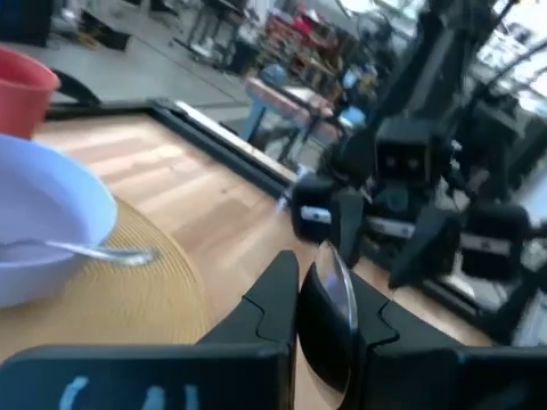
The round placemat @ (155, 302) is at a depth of 13.3in.
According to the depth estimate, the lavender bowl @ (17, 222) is 11.9in from the camera.
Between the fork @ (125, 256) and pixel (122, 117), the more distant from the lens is pixel (122, 117).
